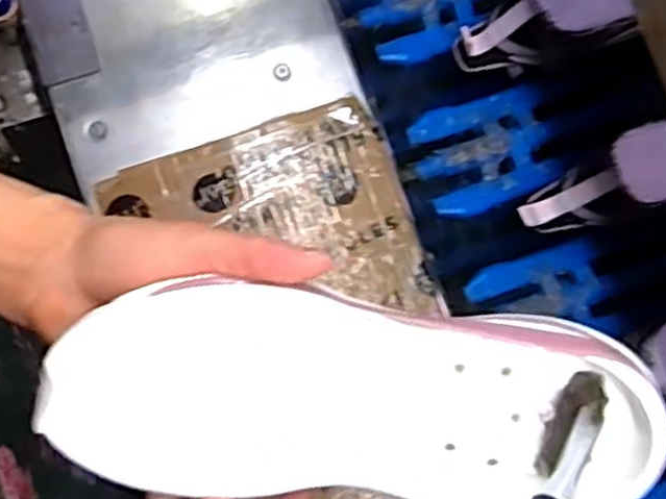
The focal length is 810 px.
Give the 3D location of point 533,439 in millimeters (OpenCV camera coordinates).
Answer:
(78, 74, 317)

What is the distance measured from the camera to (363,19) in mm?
681

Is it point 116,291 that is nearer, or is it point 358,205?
point 116,291

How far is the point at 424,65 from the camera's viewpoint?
2.778 feet

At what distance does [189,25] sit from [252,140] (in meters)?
0.107

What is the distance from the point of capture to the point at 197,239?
315mm

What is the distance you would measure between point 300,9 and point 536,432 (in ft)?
1.454

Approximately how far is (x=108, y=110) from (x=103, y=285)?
0.340m

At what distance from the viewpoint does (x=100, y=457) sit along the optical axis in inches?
12.38

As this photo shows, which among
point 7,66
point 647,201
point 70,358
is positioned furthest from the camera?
point 7,66

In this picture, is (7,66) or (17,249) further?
(7,66)

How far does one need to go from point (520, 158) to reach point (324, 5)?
20.6cm

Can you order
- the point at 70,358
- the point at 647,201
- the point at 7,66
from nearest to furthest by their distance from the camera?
the point at 70,358 → the point at 647,201 → the point at 7,66

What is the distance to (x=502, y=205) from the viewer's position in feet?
2.228

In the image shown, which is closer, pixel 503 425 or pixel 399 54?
pixel 503 425

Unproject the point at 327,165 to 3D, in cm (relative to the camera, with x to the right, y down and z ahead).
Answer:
(-0.4, -6.5, 63.0)

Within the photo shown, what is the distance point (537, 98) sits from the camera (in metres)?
0.695

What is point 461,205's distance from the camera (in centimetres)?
67.8

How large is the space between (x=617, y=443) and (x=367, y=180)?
1.175ft

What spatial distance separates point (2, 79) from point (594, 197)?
1.582 feet

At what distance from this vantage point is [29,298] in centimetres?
33.2

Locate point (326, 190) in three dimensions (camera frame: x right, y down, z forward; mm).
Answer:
(-5, -46, 627)

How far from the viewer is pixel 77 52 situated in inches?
24.63
